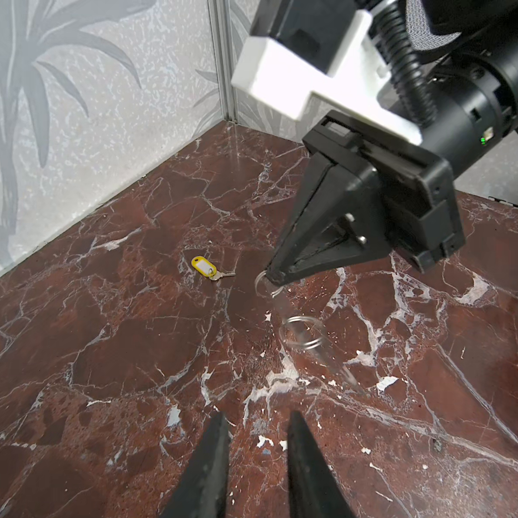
Q: Quick one: depth of the yellow tag at [204, 267], in cm? Format: JSON
A: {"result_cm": 45.4}
Q: For alignment with the yellow tag at [204, 267], what lateral step should the arm take, in cm? Format: JSON Use signs: + is right.
A: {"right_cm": -7.6}
